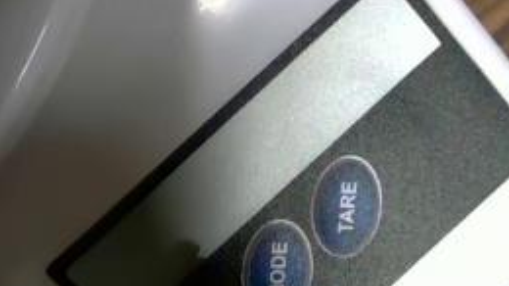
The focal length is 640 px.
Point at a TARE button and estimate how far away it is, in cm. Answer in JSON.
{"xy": [343, 202], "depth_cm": 9.8}
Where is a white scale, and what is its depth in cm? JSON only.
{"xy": [290, 132], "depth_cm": 9.6}
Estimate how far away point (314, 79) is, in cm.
9.6
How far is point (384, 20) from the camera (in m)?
0.096
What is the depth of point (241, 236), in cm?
9.7
